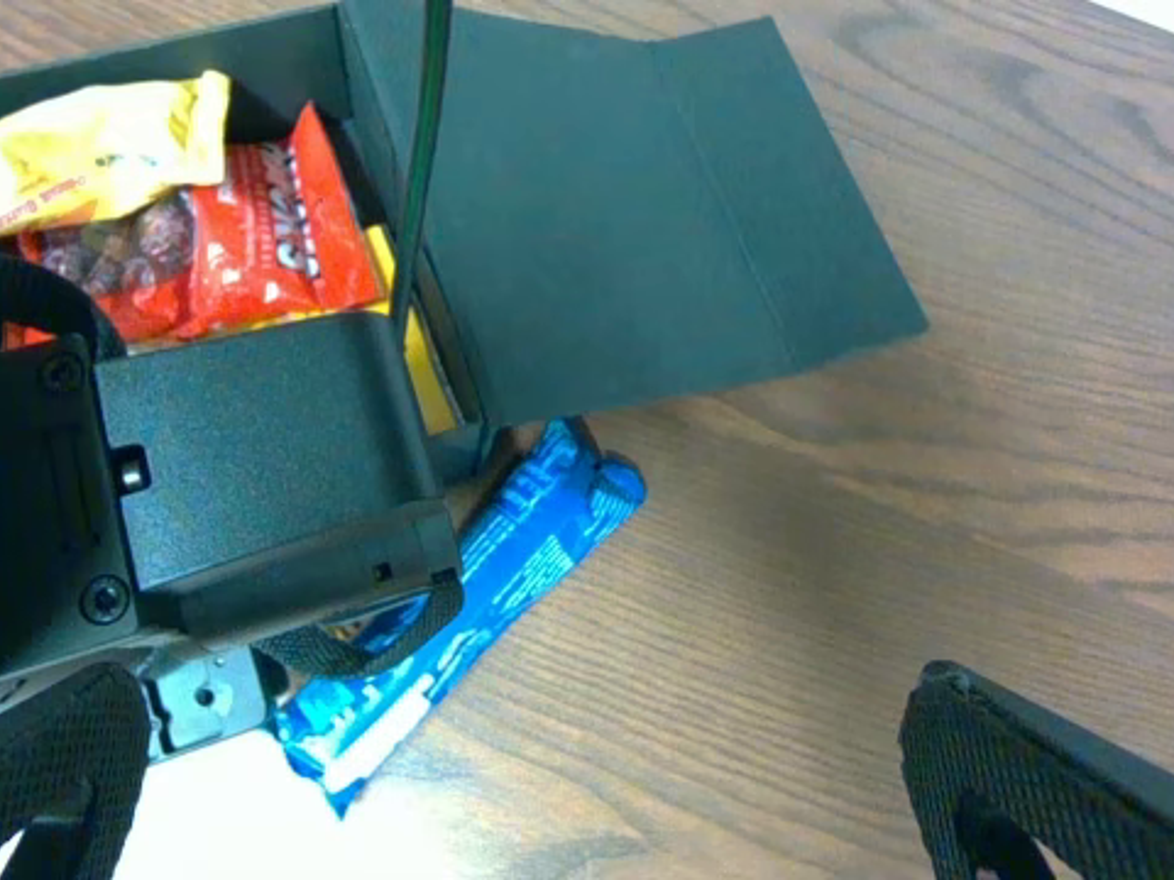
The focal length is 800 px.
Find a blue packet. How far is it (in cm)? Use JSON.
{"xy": [573, 492], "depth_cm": 32.2}
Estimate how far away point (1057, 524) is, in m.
0.383
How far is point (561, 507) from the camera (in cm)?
31.9
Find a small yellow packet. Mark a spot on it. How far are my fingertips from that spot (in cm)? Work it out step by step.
Where the fingertips would meet: at (512, 727), depth ≈ 9.5 cm
Small yellow packet: at (77, 160), depth ≈ 31.5 cm
Ahead = object depth - fingertip depth = 31.5 - 9.5 = 22.0 cm
Right of the fingertips ≈ -17.4 cm
Down from the fingertips ≈ -14.5 cm
Total distance = √(ahead² + right² + down²) = √(22.0² + (-17.4)² + (-14.5)²) = 31.6 cm
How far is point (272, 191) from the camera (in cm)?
34.3
